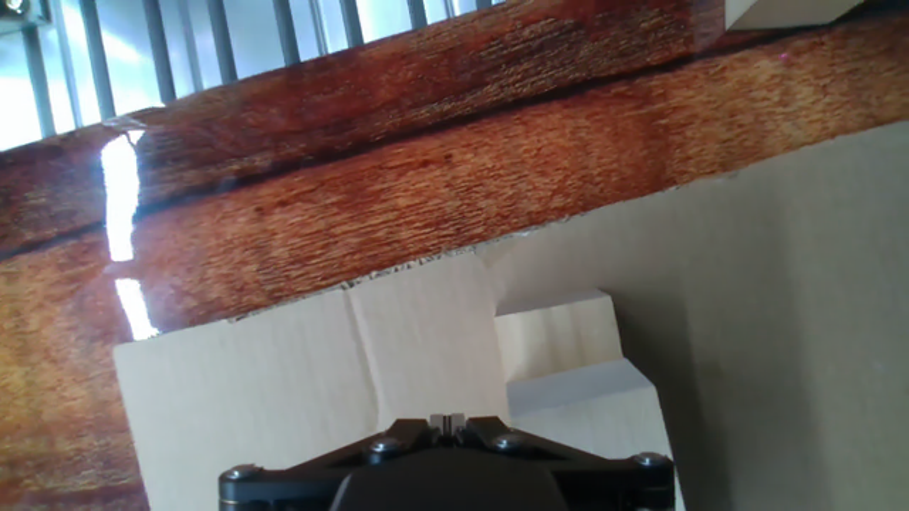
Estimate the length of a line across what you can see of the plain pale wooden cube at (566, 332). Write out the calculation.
True size ≈ 5.6 cm
Edges: (500, 345), (615, 324)
Size in the image = √((615 - 500)² + (345 - 324)²) = 117 px
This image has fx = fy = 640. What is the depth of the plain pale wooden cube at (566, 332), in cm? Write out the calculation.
Depth = focal length × true size / size in the image = 640 × 5.6 / 117 = 30.6 cm
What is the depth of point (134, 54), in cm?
39.5
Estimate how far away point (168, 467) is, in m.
0.39
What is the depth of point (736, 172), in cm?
36.9
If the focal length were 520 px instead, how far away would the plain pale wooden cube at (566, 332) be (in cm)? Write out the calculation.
Depth = focal length × true size / size in the image = 520 × 5.6 / 117 = 24.9 cm
